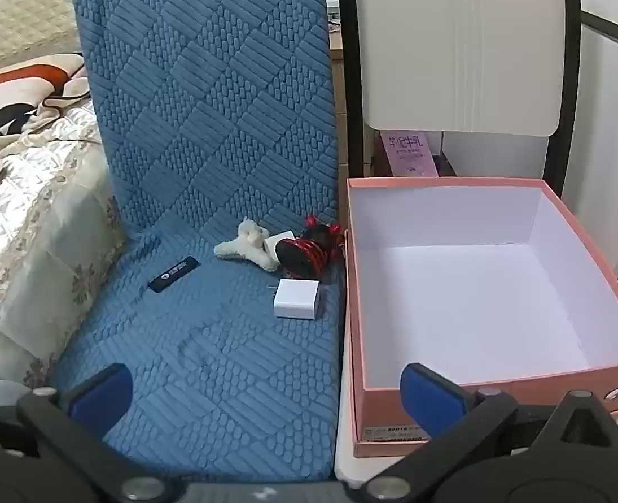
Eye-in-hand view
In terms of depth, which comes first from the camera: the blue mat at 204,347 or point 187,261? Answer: blue mat at 204,347
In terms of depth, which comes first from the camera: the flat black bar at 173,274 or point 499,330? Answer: point 499,330
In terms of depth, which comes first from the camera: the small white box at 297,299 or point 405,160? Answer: small white box at 297,299
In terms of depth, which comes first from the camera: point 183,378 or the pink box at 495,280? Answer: point 183,378
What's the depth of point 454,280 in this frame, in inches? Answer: 21.8
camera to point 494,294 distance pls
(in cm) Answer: 52.8
